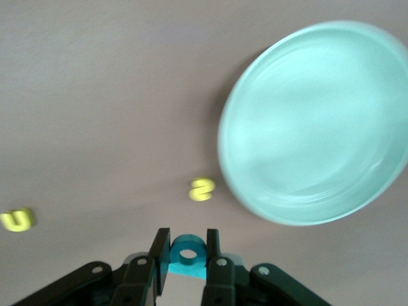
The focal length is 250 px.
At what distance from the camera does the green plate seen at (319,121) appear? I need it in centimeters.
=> Close to 25.5 cm.
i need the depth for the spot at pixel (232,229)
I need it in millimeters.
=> The spot at pixel (232,229) sits about 294 mm away.
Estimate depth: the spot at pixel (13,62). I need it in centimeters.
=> Looks like 21.7 cm.
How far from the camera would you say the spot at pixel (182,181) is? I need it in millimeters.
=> 267 mm.
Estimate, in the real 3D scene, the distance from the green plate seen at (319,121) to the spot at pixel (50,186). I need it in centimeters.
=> Looks like 28.9 cm.
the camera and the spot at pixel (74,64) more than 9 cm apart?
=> yes
